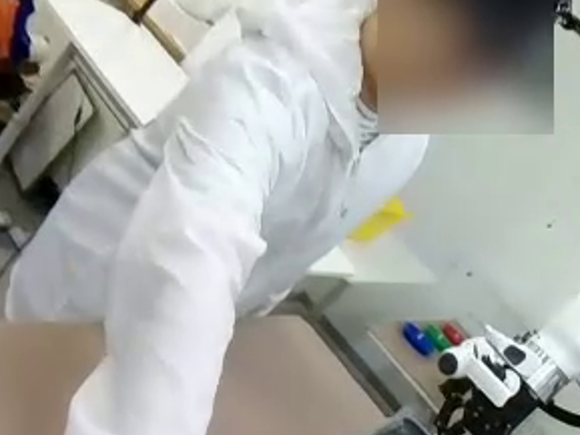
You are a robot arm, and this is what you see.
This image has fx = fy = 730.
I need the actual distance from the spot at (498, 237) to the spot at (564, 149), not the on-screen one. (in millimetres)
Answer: 564 mm.
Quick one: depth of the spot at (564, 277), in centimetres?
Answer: 339.5 cm.
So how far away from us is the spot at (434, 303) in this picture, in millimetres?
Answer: 3725 mm.
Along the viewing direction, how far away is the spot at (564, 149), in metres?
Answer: 3.448 m.
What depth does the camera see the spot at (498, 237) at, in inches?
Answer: 141.1 in.
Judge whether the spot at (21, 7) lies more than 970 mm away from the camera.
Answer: Yes.
